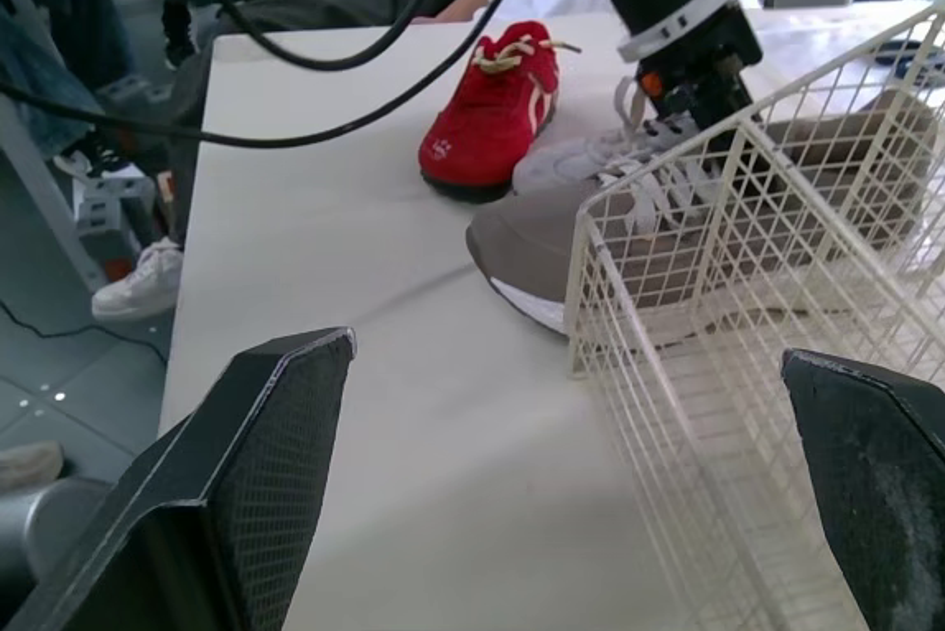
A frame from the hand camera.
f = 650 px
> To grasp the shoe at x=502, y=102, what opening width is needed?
about 6.2 centimeters
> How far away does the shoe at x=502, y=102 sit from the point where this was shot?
about 43.5 centimeters
